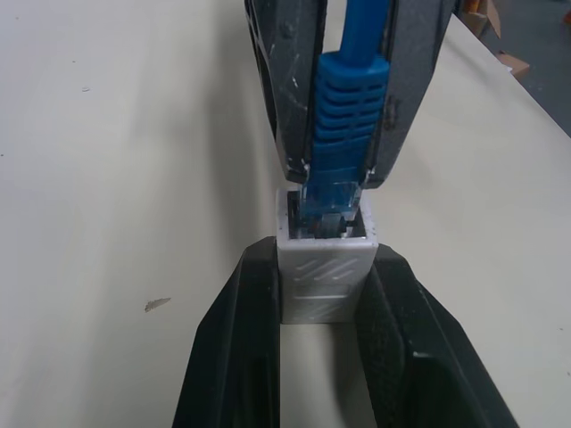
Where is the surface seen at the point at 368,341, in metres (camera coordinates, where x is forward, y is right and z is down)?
(0.074, 0.017, 0.027)

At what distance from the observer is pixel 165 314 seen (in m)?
0.097

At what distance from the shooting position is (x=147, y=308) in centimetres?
9.8

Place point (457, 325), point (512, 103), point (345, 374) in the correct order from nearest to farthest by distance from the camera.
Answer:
point (457, 325) < point (345, 374) < point (512, 103)

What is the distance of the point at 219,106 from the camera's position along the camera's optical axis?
6.45 inches

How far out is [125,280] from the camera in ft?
0.337

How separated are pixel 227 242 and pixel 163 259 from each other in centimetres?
2.0

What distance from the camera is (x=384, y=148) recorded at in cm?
6.2

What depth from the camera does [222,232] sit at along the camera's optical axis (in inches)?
4.59

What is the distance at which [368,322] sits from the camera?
0.075 metres

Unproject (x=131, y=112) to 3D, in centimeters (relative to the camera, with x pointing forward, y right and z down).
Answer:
(15.5, -6.8, -4.6)

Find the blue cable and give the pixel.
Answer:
(348, 107)

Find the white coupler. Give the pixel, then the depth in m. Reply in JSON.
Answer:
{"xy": [324, 272], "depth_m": 0.075}

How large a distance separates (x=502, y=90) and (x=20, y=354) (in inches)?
9.46

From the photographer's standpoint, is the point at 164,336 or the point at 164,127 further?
the point at 164,127

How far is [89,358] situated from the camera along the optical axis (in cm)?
8.9

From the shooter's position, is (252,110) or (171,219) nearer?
(171,219)

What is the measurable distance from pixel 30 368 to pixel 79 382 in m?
0.014

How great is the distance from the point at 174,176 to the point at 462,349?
109 mm
